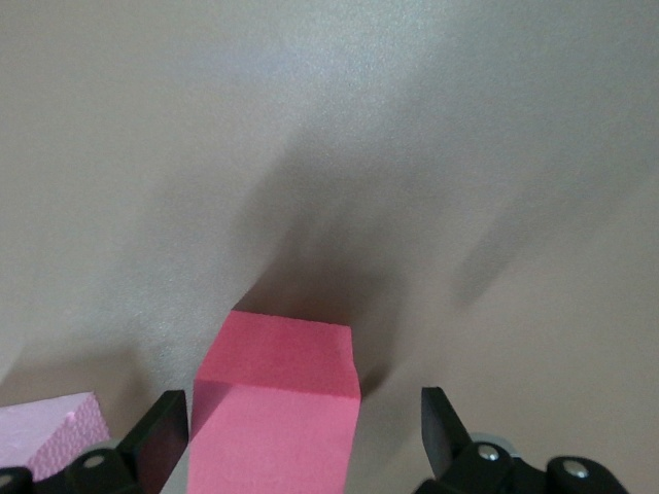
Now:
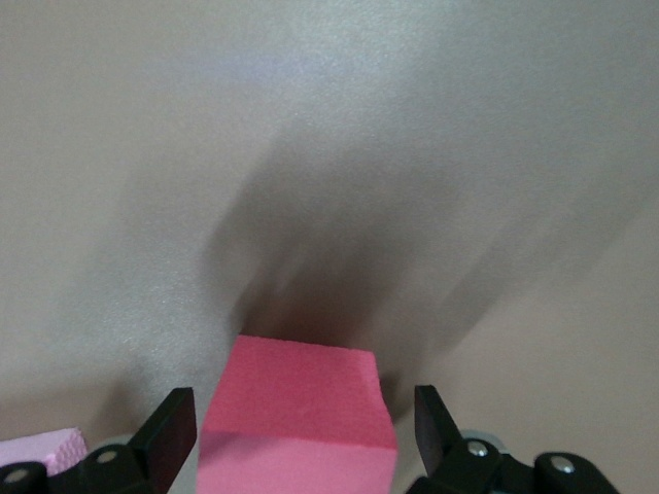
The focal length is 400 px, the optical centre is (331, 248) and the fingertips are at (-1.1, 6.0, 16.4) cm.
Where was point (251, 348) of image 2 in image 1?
[241, 320]
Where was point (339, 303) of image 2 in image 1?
[337, 289]
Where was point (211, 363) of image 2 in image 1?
[212, 336]
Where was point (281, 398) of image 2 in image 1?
[264, 358]
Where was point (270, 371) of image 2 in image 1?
[256, 338]
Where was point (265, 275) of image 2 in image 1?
[268, 264]
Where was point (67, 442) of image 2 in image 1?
[84, 404]
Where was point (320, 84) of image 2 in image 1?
[327, 85]
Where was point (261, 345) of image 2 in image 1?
[250, 318]
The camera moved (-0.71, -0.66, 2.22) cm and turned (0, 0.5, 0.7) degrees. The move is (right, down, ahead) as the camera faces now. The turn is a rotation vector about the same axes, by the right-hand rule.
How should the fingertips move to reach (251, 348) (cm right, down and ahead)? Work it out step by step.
In image 1: (241, 320)
Lens distortion: small
With the camera's turn undone = (241, 320) rotated by (0, -0.5, -0.7) degrees = (238, 321)
Parallax in y = 321 − 348 = -27 px
Pixels from centre = 321 − 248 = 73 px
Depth = (focal length × move down − pixels from centre × move ahead) ÷ parallax = (400 × (-0.66) − 73 × 2.22) ÷ (-27) = (-264 − 162.06) ÷ (-27) = -426.06 ÷ (-27) = 15.8 cm
Right of the camera = (x − centre x) × depth ÷ focal length = (251 − 331) × 15.8 ÷ 400 = -3.2 cm
Down from the camera = (y − centre y) × depth ÷ focal length = (348 − 248) × 15.8 ÷ 400 = 4.0 cm
Offset = (right, down, depth) − fingertips = (-3.2, 4.0, 15.8) − (-1.1, 6.0, 16.4) = (-2.1, -2.0, -0.6) cm
Would closing now pinch that exact spot? no
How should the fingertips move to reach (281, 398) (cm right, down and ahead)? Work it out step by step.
In image 1: (264, 358)
Lens distortion: small
With the camera's turn undone = (264, 358) rotated by (0, -0.5, -0.7) degrees = (262, 359)
Parallax in y = 359 − 398 = -39 px
Pixels from centre = 359 − 248 = 111 px
Depth = (focal length × move down − pixels from centre × move ahead) ÷ parallax = (400 × (-0.66) − 111 × 2.22) ÷ (-39) = (-264 − 246.42) ÷ (-39) = -510.42 ÷ (-39) = 13.1 cm
Right of the camera = (x − centre x) × depth ÷ focal length = (281 − 331) × 13.1 ÷ 400 = -1.6 cm
Down from the camera = (y − centre y) × depth ÷ focal length = (398 − 248) × 13.1 ÷ 400 = 4.9 cm
Offset = (right, down, depth) − fingertips = (-1.6, 4.9, 13.1) − (-1.1, 6.0, 16.4) = (-0.5, -1.1, -3.3) cm
Would closing now pinch that exact spot? maybe
